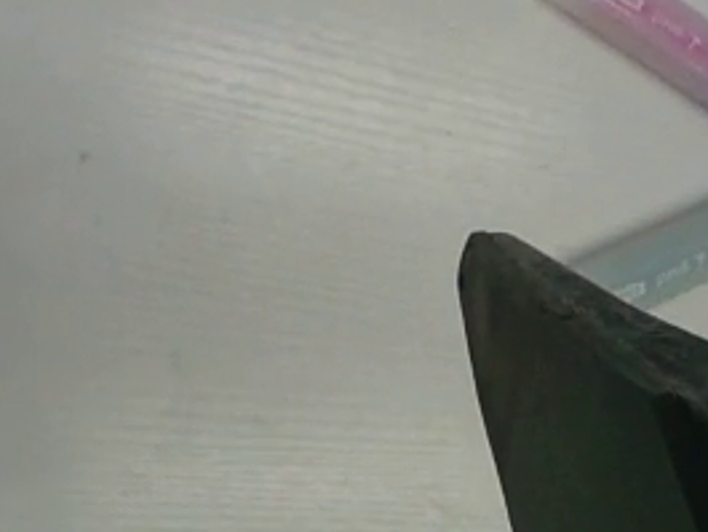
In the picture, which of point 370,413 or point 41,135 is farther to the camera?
point 370,413

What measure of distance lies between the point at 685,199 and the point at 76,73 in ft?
0.691

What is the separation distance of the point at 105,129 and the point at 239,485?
0.367 ft

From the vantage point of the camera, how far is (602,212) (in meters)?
0.355

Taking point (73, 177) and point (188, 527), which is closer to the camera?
point (73, 177)

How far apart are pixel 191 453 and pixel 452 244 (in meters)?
0.102

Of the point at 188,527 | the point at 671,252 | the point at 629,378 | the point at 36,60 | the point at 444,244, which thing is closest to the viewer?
the point at 629,378

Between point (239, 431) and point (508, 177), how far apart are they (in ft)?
0.378

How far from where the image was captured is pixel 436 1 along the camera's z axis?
1.039ft

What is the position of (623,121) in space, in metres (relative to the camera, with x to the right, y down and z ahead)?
(0.088, -0.048, 0.353)

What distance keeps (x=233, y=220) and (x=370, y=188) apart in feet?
0.144

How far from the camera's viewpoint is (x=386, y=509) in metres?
0.337

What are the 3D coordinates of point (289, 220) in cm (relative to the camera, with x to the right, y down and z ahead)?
(-1.9, -1.4, 30.7)

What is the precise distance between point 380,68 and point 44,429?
0.466 ft

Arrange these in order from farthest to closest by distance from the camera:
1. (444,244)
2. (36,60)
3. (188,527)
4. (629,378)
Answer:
(444,244), (188,527), (36,60), (629,378)

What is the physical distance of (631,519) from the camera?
3.92 inches

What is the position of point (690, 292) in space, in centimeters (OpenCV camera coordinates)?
(11.3, 0.8, 37.6)

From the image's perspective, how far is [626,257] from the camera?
352 mm

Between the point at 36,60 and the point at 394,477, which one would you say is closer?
the point at 36,60

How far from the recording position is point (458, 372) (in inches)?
13.40

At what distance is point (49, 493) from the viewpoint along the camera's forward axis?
29.0cm

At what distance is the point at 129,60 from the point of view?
0.915 ft

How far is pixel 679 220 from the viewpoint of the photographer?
1.194 ft
